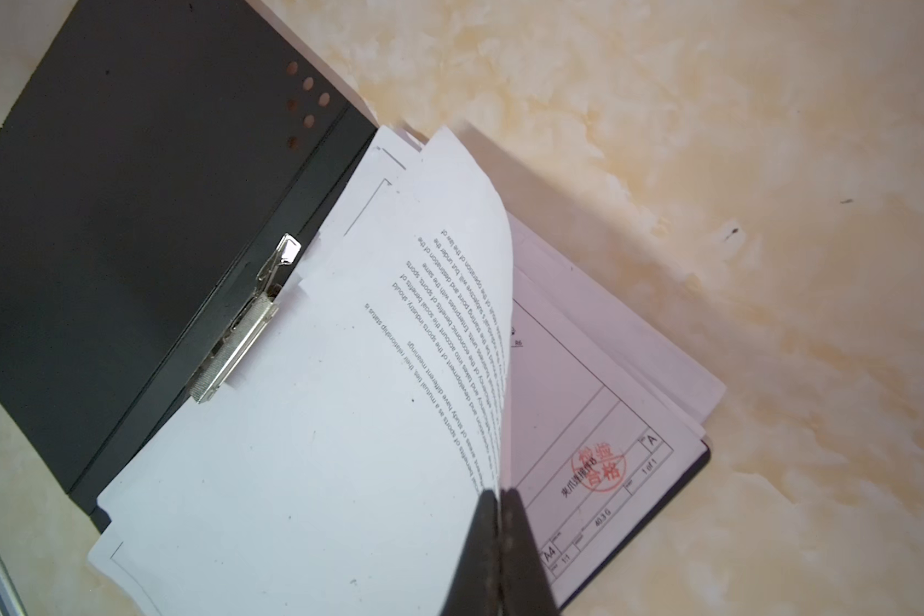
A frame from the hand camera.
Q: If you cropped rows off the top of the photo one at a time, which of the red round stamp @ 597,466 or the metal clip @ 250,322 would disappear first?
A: the metal clip
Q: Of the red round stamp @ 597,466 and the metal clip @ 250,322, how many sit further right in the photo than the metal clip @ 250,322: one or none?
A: one
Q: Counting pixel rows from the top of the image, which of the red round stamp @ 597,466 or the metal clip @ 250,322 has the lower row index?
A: the metal clip
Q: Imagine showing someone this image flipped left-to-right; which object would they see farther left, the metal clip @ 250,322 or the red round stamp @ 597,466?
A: the red round stamp
